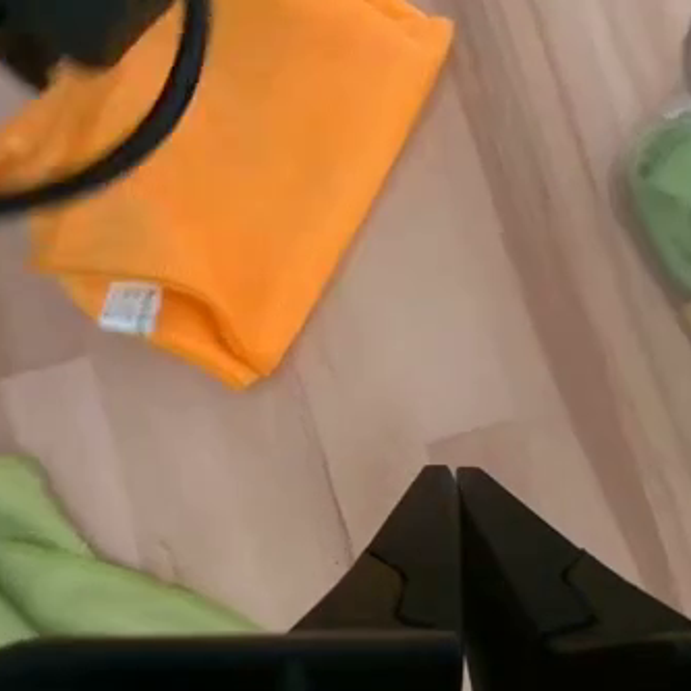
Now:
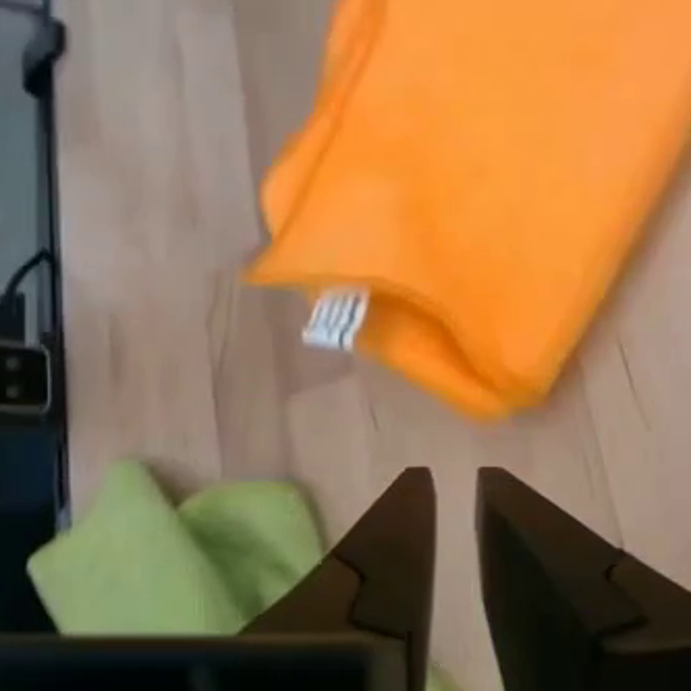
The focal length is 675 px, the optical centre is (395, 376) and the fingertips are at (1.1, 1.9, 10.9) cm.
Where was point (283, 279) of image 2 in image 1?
[72, 270]
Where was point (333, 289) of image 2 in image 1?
[122, 284]
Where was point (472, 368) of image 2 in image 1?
[230, 348]
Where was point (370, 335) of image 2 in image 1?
[160, 321]
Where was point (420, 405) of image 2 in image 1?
[167, 379]
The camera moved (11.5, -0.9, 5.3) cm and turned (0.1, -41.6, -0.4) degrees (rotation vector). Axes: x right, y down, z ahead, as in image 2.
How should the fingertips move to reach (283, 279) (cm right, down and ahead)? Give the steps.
Same point in image 1: (72, 270)
Lens distortion: small
Without the rotation = (72, 270) rotated by (-0.1, 41.6, 0.4) degrees = (590, 277)
Parallax in x = 590 - 283 = 307 px
Pixels from centre = 590 - 395 = 195 px
Depth = (focal length * move right - pixels from centre * move ahead) / parallax = (675 * 11.5 - 195 * 5.3) / 307 = (7762.5 - 1033.5) / 307 = 6729 / 307 = 21.9 cm
Right of the camera = (x - centre x) * depth / focal length = (283 - 395) * 21.9 / 675 = -3.6 cm
Down from the camera = (y - centre y) * depth / focal length = (279 - 376) * 21.9 / 675 = -3.1 cm
From the fingertips = (right, down, depth) - fingertips = (-3.6, -3.1, 21.9) - (1.1, 1.9, 10.9) = (-4.7, -5.0, 11.0) cm
Would the fingertips close on that exact spot? no
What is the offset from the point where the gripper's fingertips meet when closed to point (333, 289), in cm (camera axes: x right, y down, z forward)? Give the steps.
Same point in image 1: (122, 284)
Lens distortion: small
Without the rotation = (122, 284) rotated by (-0.1, 41.6, 0.4) degrees = (636, 287)
Parallax in x = 636 - 333 = 303 px
Pixels from centre = 636 - 395 = 241 px
Depth = (focal length * move right - pixels from centre * move ahead) / parallax = (675 * 11.5 - 241 * 5.3) / 303 = (7762.5 - 1277.3) / 303 = 6485.2 / 303 = 21.4 cm
Right of the camera = (x - centre x) * depth / focal length = (333 - 395) * 21.4 / 675 = -2.0 cm
Down from the camera = (y - centre y) * depth / focal length = (289 - 376) * 21.4 / 675 = -2.8 cm
From the fingertips = (right, down, depth) - fingertips = (-2.0, -2.8, 21.4) - (1.1, 1.9, 10.9) = (-3.1, -4.7, 10.5) cm
Would the fingertips close on that exact spot? no
